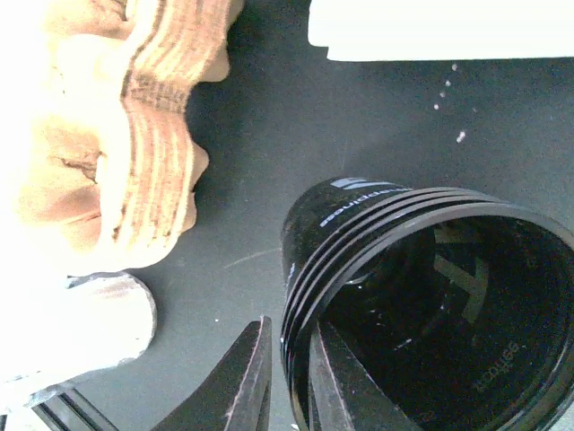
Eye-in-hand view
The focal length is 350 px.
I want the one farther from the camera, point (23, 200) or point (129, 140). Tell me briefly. My answer is point (23, 200).
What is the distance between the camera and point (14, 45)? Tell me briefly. Its depth is about 19.8 centimetres.
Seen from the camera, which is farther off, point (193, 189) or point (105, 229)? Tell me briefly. Point (193, 189) is deeper.
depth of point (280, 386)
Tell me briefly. It's 23.1 centimetres away.
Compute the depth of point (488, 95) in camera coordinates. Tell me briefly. Around 17.4 centimetres.
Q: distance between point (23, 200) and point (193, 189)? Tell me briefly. Estimated: 10.4 centimetres.
